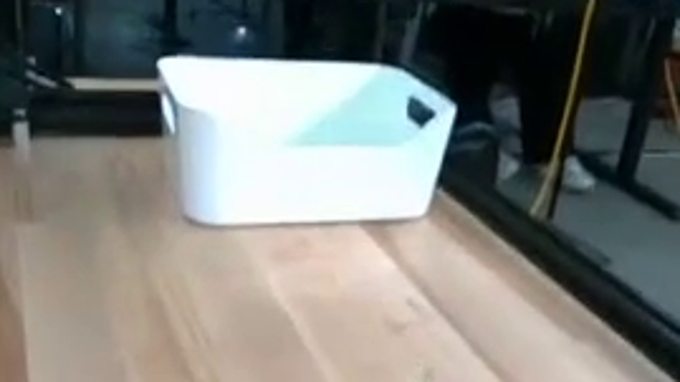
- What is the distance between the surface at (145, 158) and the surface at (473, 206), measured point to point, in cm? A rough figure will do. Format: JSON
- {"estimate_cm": 26}
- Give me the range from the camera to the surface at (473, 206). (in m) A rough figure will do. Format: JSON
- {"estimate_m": 0.62}
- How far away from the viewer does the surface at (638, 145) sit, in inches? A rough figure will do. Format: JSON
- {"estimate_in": 136}
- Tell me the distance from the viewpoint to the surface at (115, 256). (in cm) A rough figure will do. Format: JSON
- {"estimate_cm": 50}
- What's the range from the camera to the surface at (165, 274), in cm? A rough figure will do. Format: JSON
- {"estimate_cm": 48}
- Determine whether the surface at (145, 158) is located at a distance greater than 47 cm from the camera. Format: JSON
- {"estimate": true}
